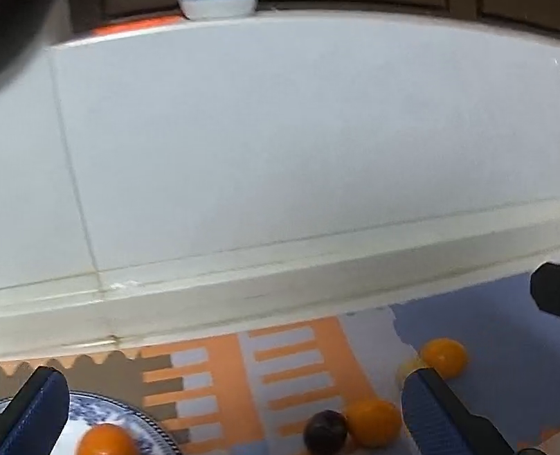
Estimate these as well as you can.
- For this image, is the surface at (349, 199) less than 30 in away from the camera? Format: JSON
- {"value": true}
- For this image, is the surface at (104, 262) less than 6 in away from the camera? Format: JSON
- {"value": false}
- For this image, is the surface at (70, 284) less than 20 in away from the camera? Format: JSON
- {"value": true}
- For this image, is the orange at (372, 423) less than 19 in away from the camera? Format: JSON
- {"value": true}
